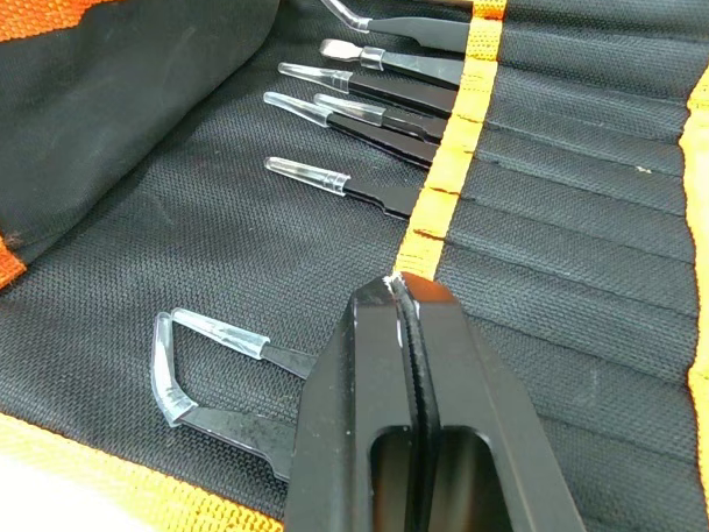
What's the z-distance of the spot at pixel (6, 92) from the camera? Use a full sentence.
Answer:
The camera is separated from the spot at pixel (6, 92) by 99 millimetres.
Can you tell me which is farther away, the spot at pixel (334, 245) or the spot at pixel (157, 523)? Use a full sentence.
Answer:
Between the spot at pixel (334, 245) and the spot at pixel (157, 523), the one lying at greater depth is the spot at pixel (334, 245).
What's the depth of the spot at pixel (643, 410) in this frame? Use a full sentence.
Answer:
From where the picture was taken, the spot at pixel (643, 410) is about 94 millimetres away.
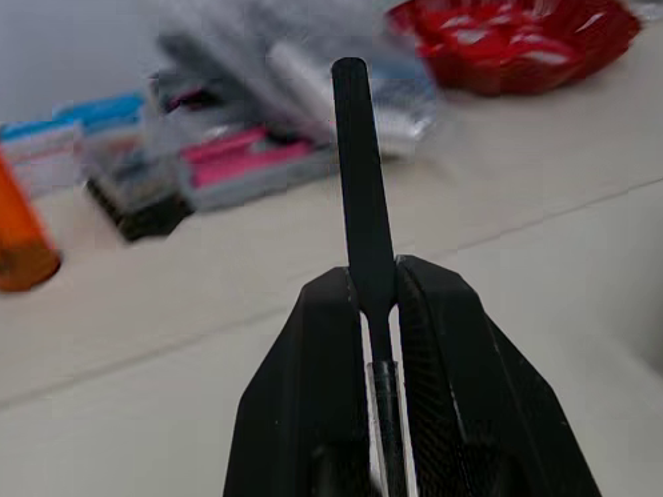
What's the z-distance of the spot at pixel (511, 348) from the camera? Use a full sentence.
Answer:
The camera is separated from the spot at pixel (511, 348) by 71 millimetres.
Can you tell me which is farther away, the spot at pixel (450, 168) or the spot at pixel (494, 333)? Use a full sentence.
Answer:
Between the spot at pixel (450, 168) and the spot at pixel (494, 333), the one lying at greater depth is the spot at pixel (450, 168).
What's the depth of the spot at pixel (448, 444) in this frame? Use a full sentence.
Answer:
From where the picture was taken, the spot at pixel (448, 444) is about 62 millimetres away.
